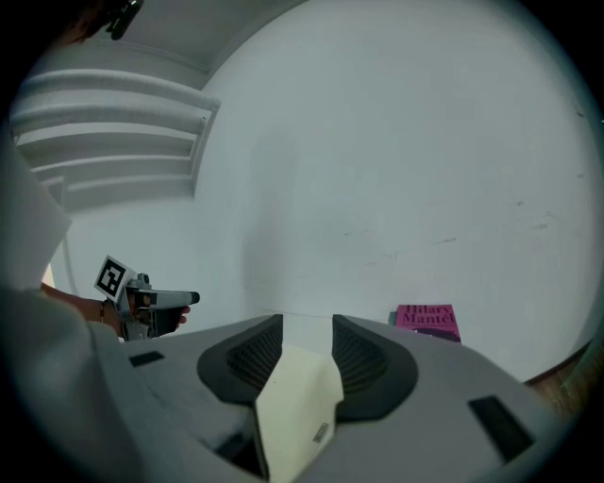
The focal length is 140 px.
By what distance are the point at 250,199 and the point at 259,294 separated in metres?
0.48

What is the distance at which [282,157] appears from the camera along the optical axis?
47.7 cm

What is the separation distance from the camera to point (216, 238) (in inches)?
32.09

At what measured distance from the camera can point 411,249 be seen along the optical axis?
0.34m

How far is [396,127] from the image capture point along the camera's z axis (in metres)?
0.29

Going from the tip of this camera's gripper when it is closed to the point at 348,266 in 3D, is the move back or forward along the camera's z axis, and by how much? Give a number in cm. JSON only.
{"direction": "forward", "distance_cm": 33.4}

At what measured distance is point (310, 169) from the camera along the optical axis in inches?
17.25

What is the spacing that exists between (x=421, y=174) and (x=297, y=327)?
0.74m

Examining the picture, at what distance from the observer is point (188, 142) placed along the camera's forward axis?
2.614 feet

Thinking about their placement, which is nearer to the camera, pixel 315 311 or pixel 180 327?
pixel 315 311

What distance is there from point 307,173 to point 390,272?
40.5 centimetres

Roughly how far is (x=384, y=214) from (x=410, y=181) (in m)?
0.11

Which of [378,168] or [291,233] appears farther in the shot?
[291,233]

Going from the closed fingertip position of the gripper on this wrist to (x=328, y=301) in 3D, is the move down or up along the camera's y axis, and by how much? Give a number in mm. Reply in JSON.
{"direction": "down", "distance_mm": 170}

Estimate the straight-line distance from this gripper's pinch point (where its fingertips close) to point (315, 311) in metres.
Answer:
0.50

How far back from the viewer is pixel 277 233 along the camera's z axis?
55.7 cm

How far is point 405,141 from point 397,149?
3.1cm

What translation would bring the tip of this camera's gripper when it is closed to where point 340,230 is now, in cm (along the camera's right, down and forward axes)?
(12.2, -8.7, 32.7)

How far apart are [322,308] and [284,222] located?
1.187 ft

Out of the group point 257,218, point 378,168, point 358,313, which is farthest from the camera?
point 257,218

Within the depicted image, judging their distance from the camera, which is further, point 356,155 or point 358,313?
point 358,313

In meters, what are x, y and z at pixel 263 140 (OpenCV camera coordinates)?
(-0.161, -0.416, 0.502)

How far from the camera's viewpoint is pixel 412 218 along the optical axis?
0.32 meters

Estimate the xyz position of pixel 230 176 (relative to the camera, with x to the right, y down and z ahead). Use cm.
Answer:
(-36.4, -32.6, 63.9)

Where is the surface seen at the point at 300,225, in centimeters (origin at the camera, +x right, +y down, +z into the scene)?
(-0.9, -5.5, 50.1)

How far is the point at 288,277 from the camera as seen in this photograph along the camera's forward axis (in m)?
0.58

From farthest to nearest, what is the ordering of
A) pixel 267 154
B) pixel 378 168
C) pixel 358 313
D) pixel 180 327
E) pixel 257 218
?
pixel 180 327 → pixel 257 218 → pixel 267 154 → pixel 358 313 → pixel 378 168
